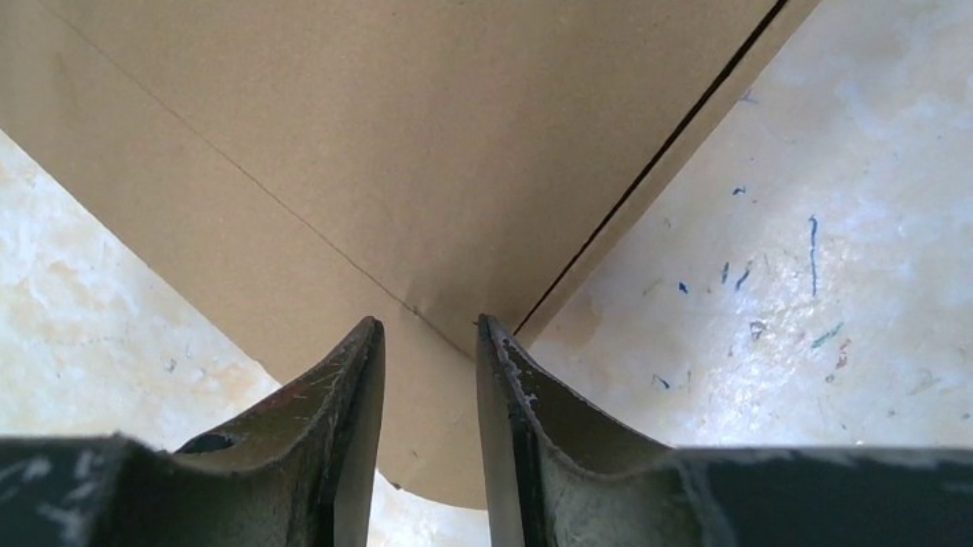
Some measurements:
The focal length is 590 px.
Q: Tool tip moves 0.1 m along its heading. Still short of the cardboard at 358,105 afterwards? True or false?
A: False.
Q: How much do the fingers need to go left or right to get in line with the cardboard at 358,105?
A: Left: 0.019 m.
